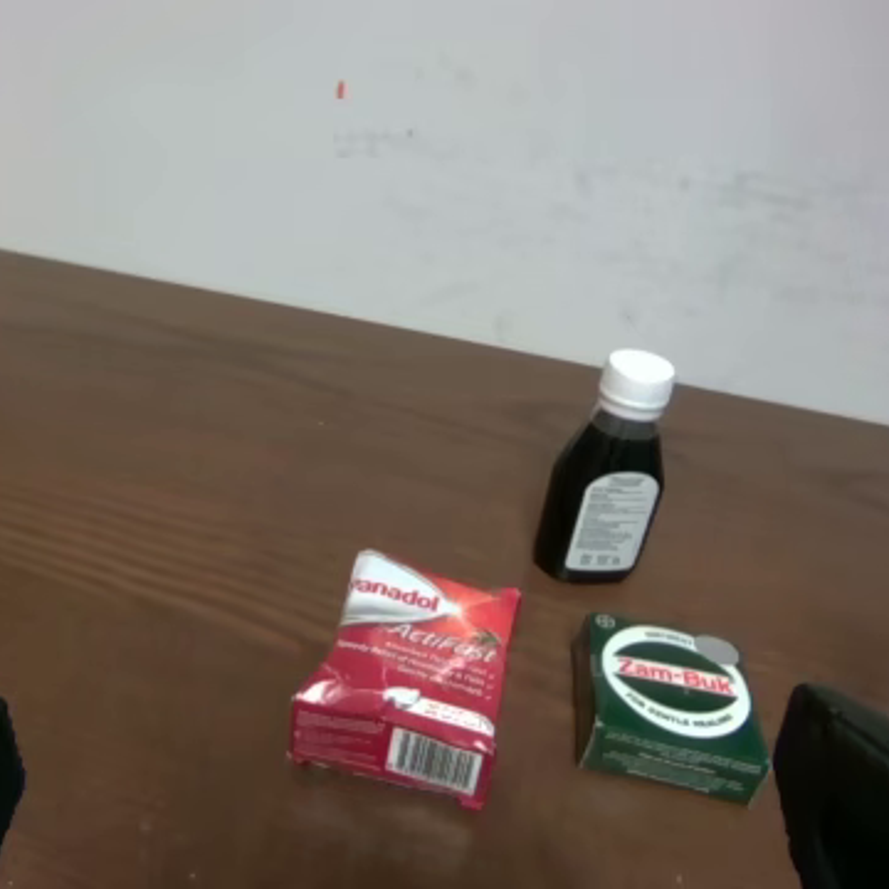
### will need to grip the red Panadol packet, how wide is it
Give it in millimeters.
61 mm

### will need to grip the white cap, how wide is it
Give it in millimeters.
28 mm

### how far away is the green Zam-Buk box from the camera in this shot
Give it in millimeters.
286 mm

